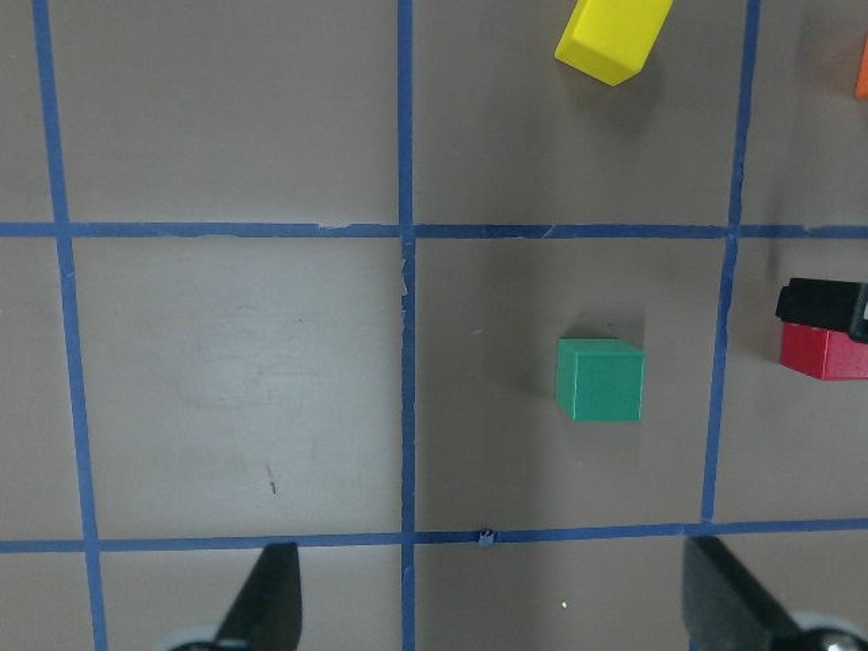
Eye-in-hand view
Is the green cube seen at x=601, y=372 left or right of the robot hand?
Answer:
right
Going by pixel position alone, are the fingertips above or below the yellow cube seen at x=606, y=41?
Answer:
below
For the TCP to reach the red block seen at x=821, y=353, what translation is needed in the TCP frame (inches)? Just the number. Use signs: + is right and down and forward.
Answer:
9.9, -0.3, 11.1
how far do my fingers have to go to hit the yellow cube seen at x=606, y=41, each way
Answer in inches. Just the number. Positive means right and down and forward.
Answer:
3.5, -8.2, 10.0
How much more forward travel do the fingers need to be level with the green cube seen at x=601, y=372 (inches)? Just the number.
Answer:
10.5
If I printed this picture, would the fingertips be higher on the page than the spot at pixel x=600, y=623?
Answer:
yes
